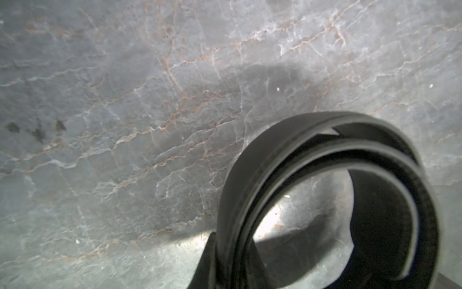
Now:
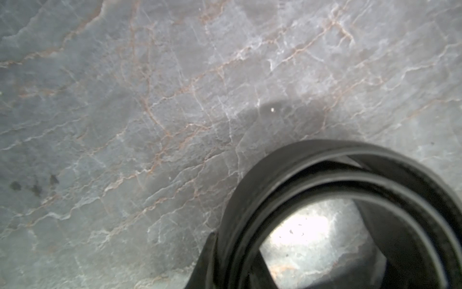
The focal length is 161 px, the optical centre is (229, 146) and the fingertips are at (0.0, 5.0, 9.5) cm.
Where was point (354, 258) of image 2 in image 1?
[325, 218]
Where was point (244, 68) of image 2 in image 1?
[259, 48]
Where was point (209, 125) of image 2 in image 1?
[223, 94]
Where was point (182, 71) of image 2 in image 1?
[205, 40]
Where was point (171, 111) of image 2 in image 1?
[190, 75]
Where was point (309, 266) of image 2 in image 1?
[292, 223]
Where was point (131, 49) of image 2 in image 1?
[157, 8]
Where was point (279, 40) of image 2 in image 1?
[290, 30]
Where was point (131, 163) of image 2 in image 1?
[146, 119]
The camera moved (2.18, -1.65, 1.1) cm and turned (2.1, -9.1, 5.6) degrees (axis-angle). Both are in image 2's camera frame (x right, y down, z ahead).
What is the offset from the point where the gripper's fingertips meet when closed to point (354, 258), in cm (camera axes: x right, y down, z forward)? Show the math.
Match in image 1: (325, 218)
Lens distortion: small
With the camera's turn undone = (325, 218) rotated by (-2.1, 9.1, -5.6) degrees = (374, 222)
Parallax in y = 222 - 258 = -36 px
Pixels from centre = 222 - 146 = 76 px
Depth = (focal length * move down - pixels from centre * move ahead) / parallax = (161 * (-1.65) - 76 * 1.1) / (-36) = (-265.65 - 83.6) / (-36) = -349.25 / (-36) = 9.7 cm
Right of the camera ≈ 7.6 cm
Down from the camera ≈ 6.3 cm
From the fingertips = (right, down, depth) - fingertips = (7.6, 6.3, 9.7) - (0.0, 5.0, 9.5) = (7.6, 1.3, 0.2) cm
Between the fingers? no
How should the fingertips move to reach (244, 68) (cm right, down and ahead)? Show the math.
Match in image 1: (259, 48)
Lens distortion: small
With the camera's turn undone = (259, 48) rotated by (-2.1, 9.1, -5.6) degrees = (276, 49)
Parallax in x = 276 - 244 = 32 px
Pixels from centre = 276 - 229 = 47 px
Depth = (focal length * move right - pixels from centre * move ahead) / parallax = (161 * 2.18 - 47 * 1.1) / 32 = (350.98 - 51.7) / 32 = 299.28 / 32 = 9.4 cm
Right of the camera ≈ 0.9 cm
Down from the camera ≈ -4.2 cm
From the fingertips = (right, down, depth) - fingertips = (0.9, -4.2, 9.4) - (0.0, 5.0, 9.5) = (0.9, -9.2, -0.1) cm
Between the fingers? no
